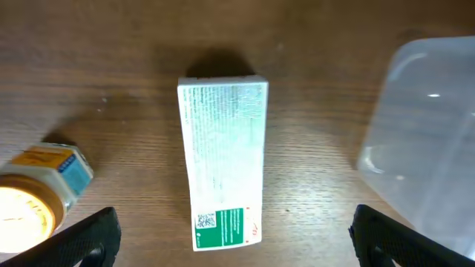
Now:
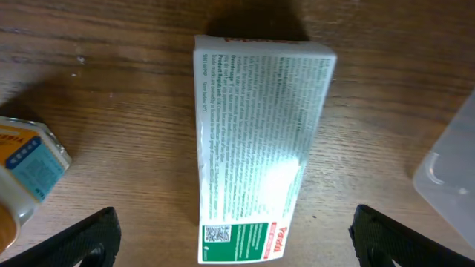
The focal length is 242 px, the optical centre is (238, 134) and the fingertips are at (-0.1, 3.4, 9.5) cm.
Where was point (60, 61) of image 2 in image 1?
[90, 102]
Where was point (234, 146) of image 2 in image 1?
[209, 147]
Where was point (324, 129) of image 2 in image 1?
[279, 135]
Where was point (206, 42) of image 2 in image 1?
[185, 81]
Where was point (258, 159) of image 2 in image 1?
[227, 156]
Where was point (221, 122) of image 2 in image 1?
[198, 130]
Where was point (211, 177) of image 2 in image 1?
[196, 171]
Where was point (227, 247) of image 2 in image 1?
[215, 232]
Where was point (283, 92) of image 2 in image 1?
[237, 107]
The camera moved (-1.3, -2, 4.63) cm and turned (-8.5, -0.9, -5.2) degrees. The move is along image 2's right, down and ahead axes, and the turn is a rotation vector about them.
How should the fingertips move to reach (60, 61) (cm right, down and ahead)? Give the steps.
Same point in image 1: (90, 102)
Lens distortion: small
Corrected for the turn = (90, 102) rotated by (8.5, 0.9, 5.2) degrees = (95, 51)
Shift in x = 95 - 60 = 35 px
Pixels from centre = 95 - 238 = -143 px
Depth = (focal length * move right - pixels from centre * move ahead) / shift = (242 * (-1.3) - (-143) * 4.63) / 35 = (-314.6 - (-662.09)) / 35 = 347.49 / 35 = 9.9 cm
Right of the camera = (x - centre x) * depth / focal length = (60 - 238) * 9.9 / 242 = -7.3 cm
Down from the camera = (y - centre y) * depth / focal length = (61 - 134) * 9.9 / 242 = -3.0 cm
From the fingertips = (right, down, depth) - fingertips = (-7.3, -3.0, 9.9) - (-0.1, 3.4, 9.5) = (-7.2, -6.4, 0.4) cm
Between the fingers? no
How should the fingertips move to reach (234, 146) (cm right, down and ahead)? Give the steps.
Same point in image 1: (209, 147)
Lens distortion: small
Corrected for the turn = (209, 147) rotated by (8.5, 0.9, 5.2) degrees = (213, 109)
Shift in y = 109 - 146 = -37 px
Pixels from centre = 109 - 134 = -25 px
Depth = (focal length * move down - pixels from centre * move ahead) / shift = (242 * (-2) - (-25) * 4.63) / (-37) = (-484 - (-115.75)) / (-37) = -368.25 / (-37) = 10.0 cm
Right of the camera = (x - centre x) * depth / focal length = (234 - 238) * 10.0 / 242 = -0.2 cm
Down from the camera = (y - centre y) * depth / focal length = (146 - 134) * 10.0 / 242 = 0.5 cm
From the fingertips = (right, down, depth) - fingertips = (-0.2, 0.5, 10.0) - (-0.1, 3.4, 9.5) = (-0.1, -2.9, 0.5) cm
Between the fingers? no
